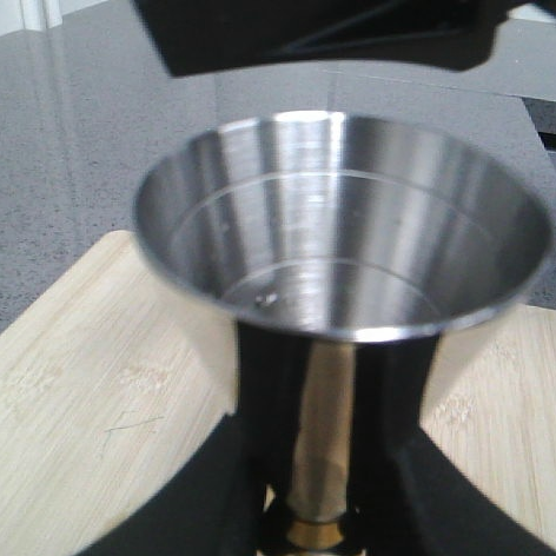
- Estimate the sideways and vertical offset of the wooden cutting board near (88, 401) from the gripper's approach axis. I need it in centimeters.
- left: 8.5 centimeters and down: 5.6 centimeters
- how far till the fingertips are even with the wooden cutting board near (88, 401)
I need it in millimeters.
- about 92 millimeters
